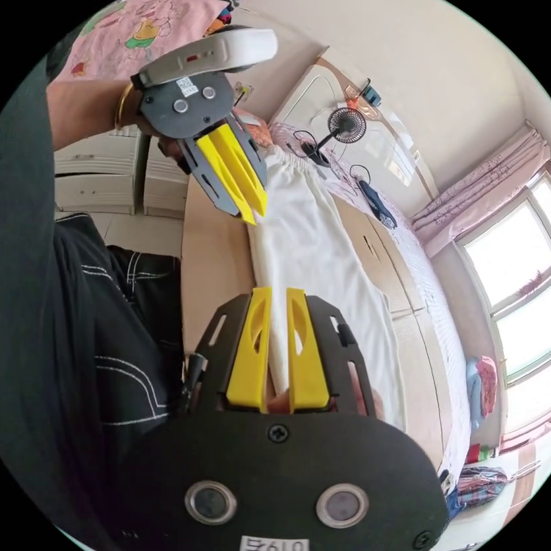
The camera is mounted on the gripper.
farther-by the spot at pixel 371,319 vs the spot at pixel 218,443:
44 centimeters
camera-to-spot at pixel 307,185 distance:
59 centimeters
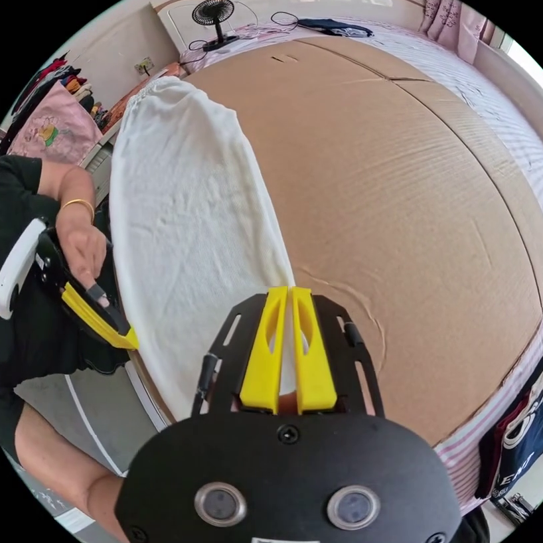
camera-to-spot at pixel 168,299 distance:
32 centimeters
